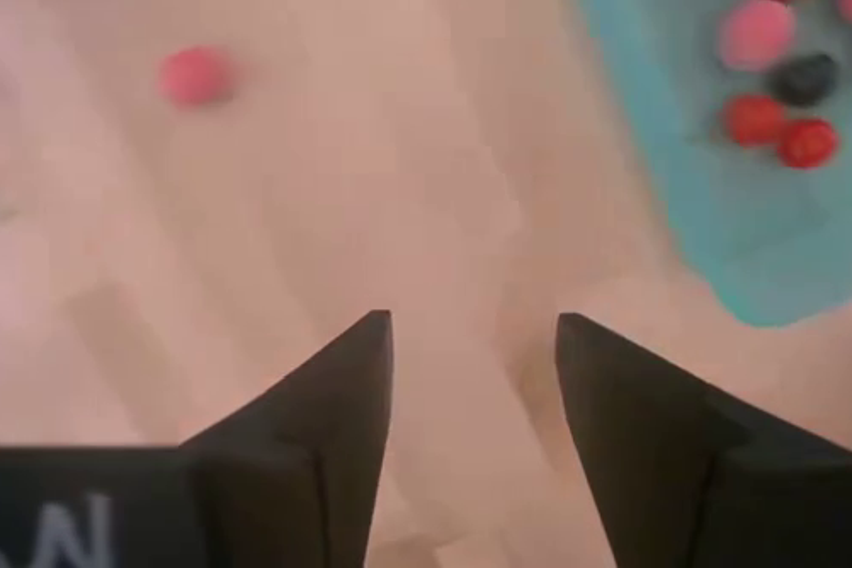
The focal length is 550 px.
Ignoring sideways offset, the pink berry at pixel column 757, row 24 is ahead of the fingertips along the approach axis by 7.1 in.
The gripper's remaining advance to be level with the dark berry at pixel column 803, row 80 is 7.0 in.
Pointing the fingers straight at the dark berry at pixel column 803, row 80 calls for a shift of 6.7 in right and 1.8 in up.
